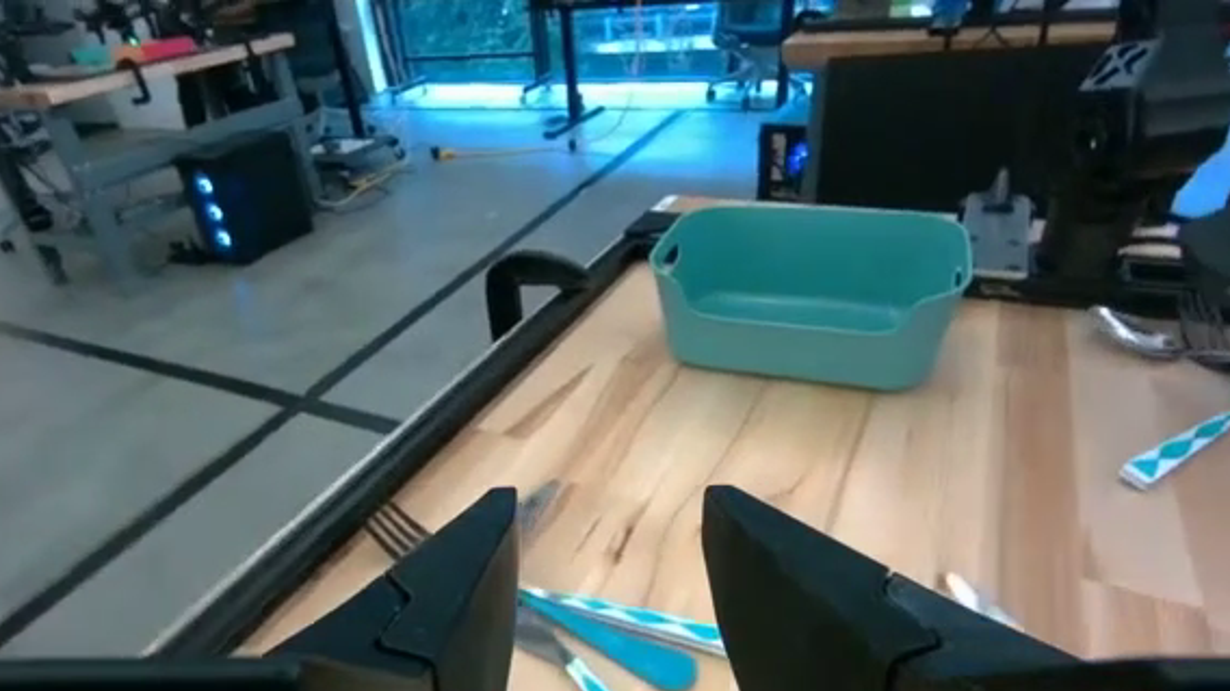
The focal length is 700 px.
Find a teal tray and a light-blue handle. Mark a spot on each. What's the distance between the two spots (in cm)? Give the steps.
Teal tray: pixel (810, 291), depth ≈ 55.9 cm
Light-blue handle: pixel (661, 663), depth ≈ 31.3 cm
Gap across the image ≈ 25.9 cm
Depth gap = 55.9 - 31.3 = 24.6 cm
Distance = √(gap across the image² + depth gap²) = √(25.9² + 24.6²) = 35.7 cm
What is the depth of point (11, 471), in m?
1.977
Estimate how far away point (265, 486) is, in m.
1.785
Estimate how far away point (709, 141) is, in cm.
385.8
